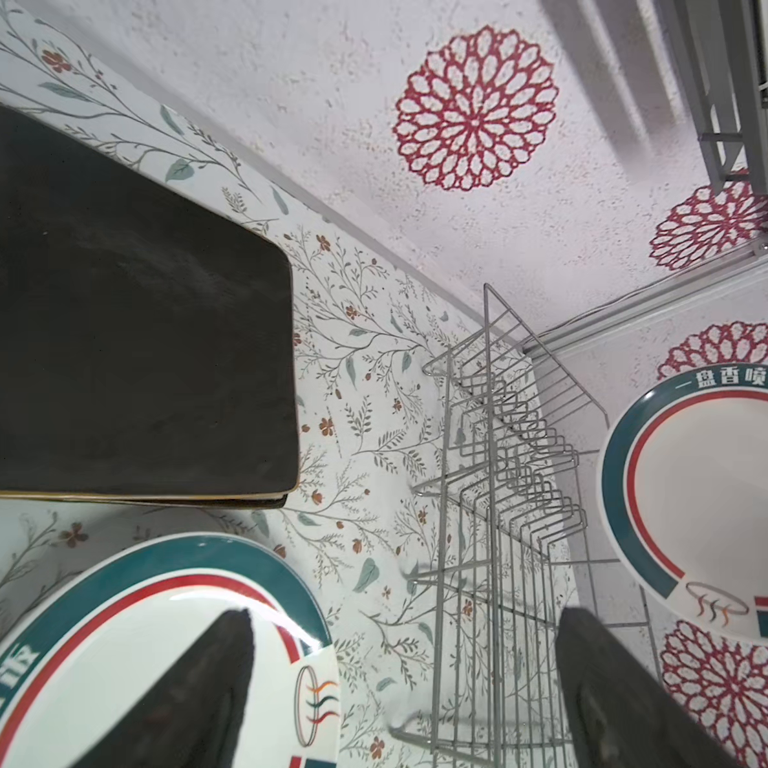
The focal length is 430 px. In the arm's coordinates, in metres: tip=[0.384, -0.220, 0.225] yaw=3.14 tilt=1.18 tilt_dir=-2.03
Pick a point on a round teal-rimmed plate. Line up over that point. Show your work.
Round teal-rimmed plate: pixel (746, 445)
Spot straight below the gripper: (88, 645)
Offset right in the image ≈ 0.312 m
Offset up in the image ≈ 0.115 m
Image right, in the arm's axes = (cos(yaw), sin(yaw)) = (cos(3.14), sin(3.14)) = (-1.000, 0.002)
Image up, in the arm's axes = (-sin(yaw), cos(yaw)) = (-0.002, -1.000)
Move = offset right × image right + offset up × image up = 0.312 × (-1.000, 0.002) + 0.115 × (-0.002, -1.000) = (-0.312, -0.114) m
Target = tip + move = (0.384, -0.220) + (-0.312, -0.114) = (0.072, -0.334) m
Distance to move = √((-0.312)² + (-0.114)²) = 0.332 m
Lined up already (within 0.02 m)? 0.332 ≥ 0.02, so no
